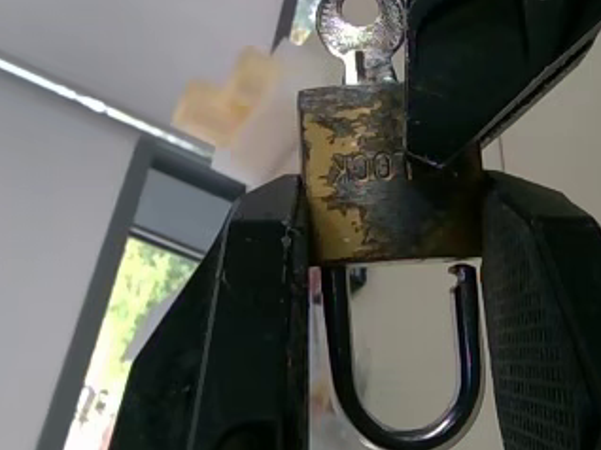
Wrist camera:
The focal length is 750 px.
If I'm looking through this camera, how far away is the key at x=358, y=27? Roughly is fine. Write numbers in words.
Answer:
Ninety-eight millimetres
From the camera, how far is the brass padlock at x=369, y=184? Roughly is fine. Write numbers in words.
Answer:
Ninety-six millimetres
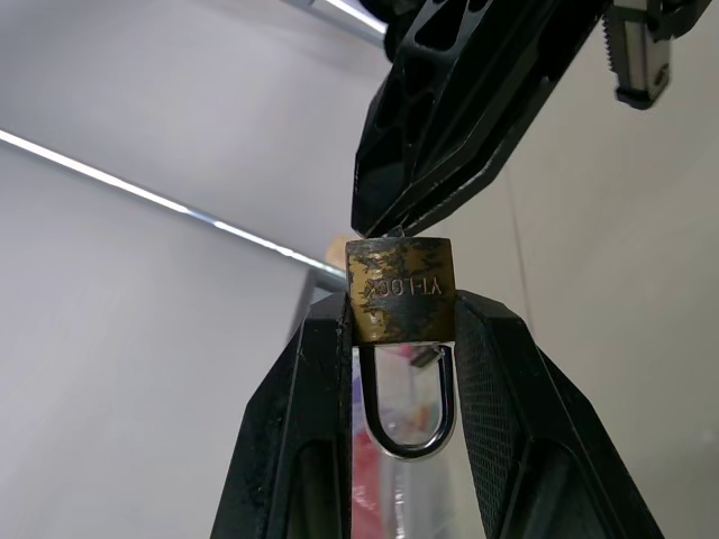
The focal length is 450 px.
If I'm looking through this camera, how far away is the spot at pixel x=521, y=61? Roughly is fine. Write numbers in words.
Answer:
Eighty-five millimetres
From the camera, how far is the brass padlock at x=401, y=286? Roughly is fine. Write numbers in words.
Answer:
Ninety-eight millimetres
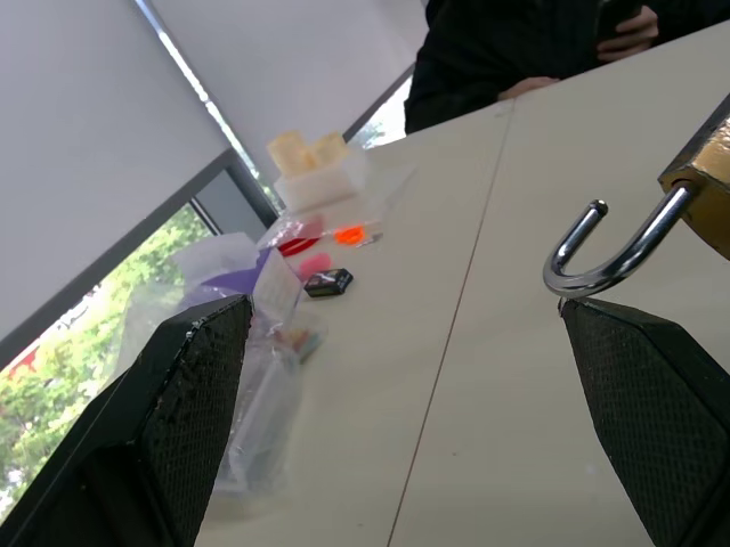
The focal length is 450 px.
If I'm looking through this camera, how far away is the silver shackle at x=611, y=271? Roughly is fine. Write numbers in words.
Answer:
One hundred one millimetres
From the camera, how far is the spot at pixel x=688, y=361? Roughly is fine. Write numbers in words.
Answer:
Sixty-seven millimetres
